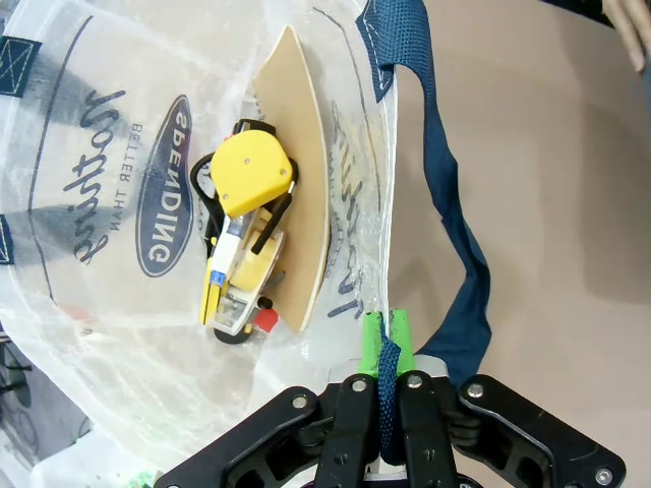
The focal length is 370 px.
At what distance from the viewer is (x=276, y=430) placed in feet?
0.291

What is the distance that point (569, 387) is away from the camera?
10.62 inches

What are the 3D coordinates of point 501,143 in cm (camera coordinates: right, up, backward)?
(16.8, 10.3, -30.4)

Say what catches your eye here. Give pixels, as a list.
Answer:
- brown card [303,203]

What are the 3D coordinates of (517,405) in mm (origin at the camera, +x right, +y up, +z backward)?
(54, -41, -86)

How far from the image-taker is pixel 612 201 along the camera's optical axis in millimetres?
263

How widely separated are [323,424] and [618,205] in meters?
0.332

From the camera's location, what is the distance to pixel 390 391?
109mm

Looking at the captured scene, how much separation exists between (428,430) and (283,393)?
43 millimetres

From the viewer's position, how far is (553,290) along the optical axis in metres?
0.282

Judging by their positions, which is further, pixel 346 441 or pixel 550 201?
pixel 550 201

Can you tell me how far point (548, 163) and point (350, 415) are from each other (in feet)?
1.011

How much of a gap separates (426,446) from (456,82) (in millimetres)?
341

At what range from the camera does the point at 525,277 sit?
292mm

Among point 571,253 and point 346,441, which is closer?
point 346,441

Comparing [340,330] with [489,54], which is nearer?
[340,330]

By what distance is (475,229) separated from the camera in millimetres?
310

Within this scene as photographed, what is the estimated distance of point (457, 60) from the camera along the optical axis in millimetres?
319
